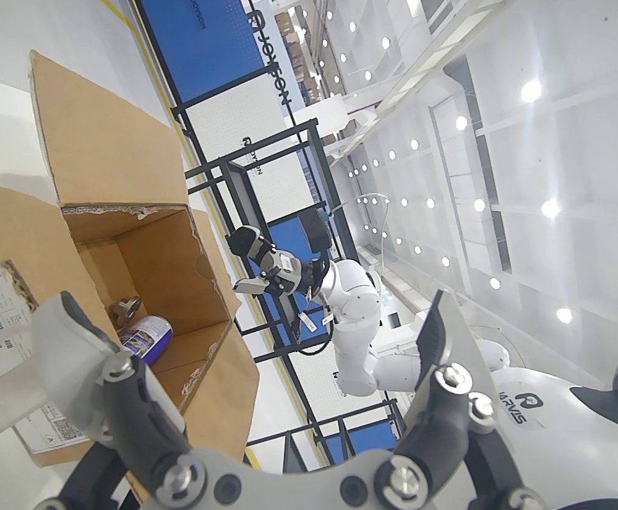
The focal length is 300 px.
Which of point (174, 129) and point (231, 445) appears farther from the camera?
point (174, 129)

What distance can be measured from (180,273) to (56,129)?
33.8 cm

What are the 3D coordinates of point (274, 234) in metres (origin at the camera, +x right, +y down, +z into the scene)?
(-0.385, -0.228, 3.310)

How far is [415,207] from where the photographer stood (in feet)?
21.041

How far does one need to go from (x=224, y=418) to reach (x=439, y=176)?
5957 millimetres

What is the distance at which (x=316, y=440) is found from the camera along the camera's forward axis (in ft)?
11.767

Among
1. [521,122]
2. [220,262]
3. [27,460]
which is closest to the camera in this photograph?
[27,460]

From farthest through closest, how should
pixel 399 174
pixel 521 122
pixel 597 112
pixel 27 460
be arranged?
1. pixel 399 174
2. pixel 521 122
3. pixel 597 112
4. pixel 27 460

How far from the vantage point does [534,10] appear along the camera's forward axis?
3816mm

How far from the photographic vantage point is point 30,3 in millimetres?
1410

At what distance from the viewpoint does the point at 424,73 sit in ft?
16.124

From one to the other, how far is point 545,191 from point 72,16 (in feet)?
17.941

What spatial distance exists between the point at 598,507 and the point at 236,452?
0.429 meters

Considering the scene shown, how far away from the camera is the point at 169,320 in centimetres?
54.6

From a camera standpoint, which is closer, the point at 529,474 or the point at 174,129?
the point at 529,474

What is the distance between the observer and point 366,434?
12.230 feet

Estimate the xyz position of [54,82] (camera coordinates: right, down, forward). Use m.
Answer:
(-0.208, -0.143, 0.229)

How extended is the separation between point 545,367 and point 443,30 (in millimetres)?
5155

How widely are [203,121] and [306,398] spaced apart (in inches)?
135.55

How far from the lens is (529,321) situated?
491.0 centimetres

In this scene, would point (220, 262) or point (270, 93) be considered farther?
point (270, 93)

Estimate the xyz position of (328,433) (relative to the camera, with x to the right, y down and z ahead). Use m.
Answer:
(0.262, 2.364, 3.739)

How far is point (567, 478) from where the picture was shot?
0.321 m
